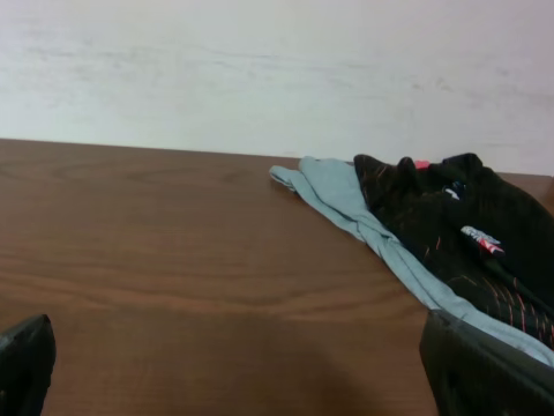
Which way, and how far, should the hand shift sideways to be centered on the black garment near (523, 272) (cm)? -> right by 27.0 cm
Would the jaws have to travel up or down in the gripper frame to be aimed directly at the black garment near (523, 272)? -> down
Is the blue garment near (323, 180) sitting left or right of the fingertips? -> right
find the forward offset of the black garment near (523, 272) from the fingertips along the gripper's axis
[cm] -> 22.2 cm
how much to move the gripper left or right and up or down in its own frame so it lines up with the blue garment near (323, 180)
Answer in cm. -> right by 11.7 cm and down by 10.7 cm
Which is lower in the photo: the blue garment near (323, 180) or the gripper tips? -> the gripper tips
